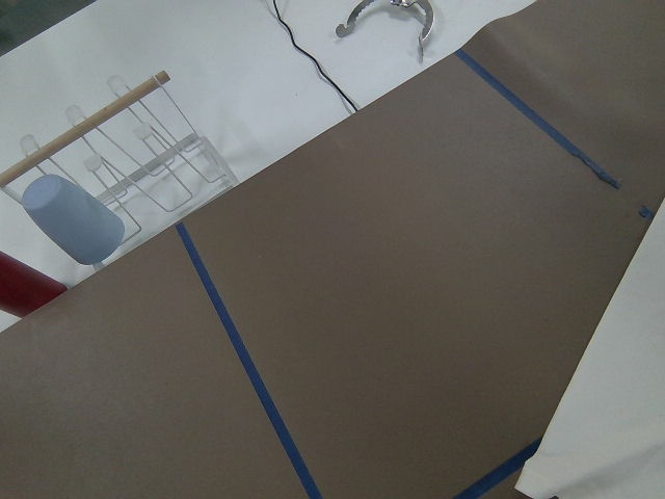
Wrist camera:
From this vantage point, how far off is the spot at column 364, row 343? Roughly 46.4 centimetres.
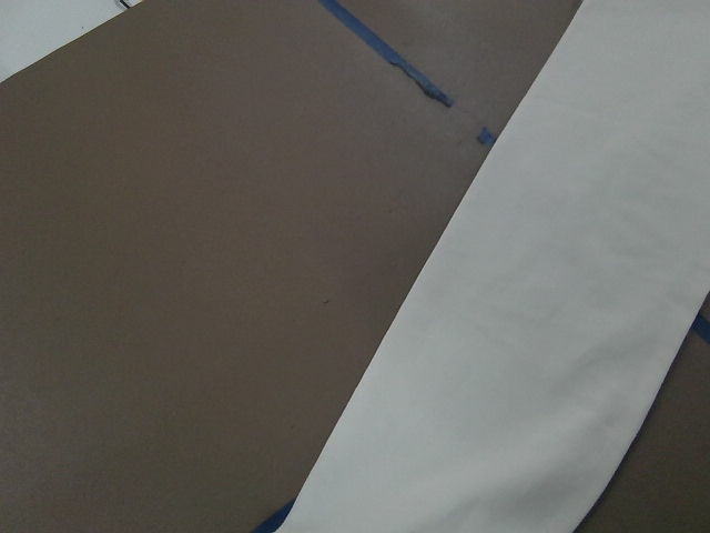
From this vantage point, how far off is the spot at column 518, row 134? Roughly 32.0 centimetres.
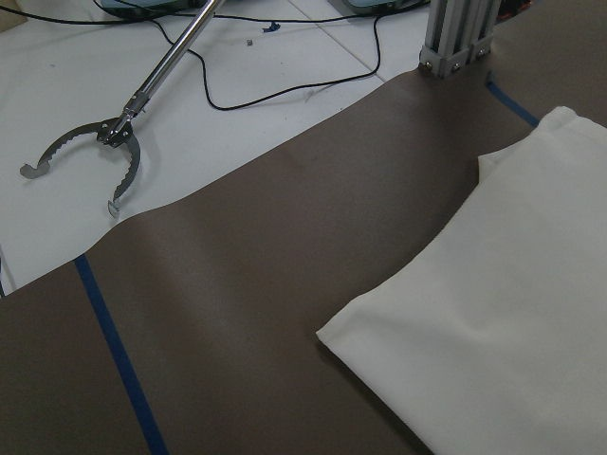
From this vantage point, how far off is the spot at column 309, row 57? Roughly 63.4 centimetres.
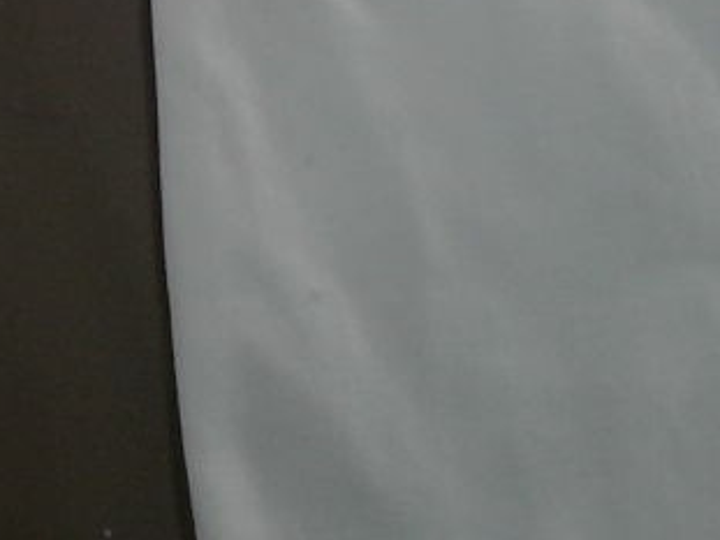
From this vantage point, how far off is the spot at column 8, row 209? Roughly 16.9 centimetres.
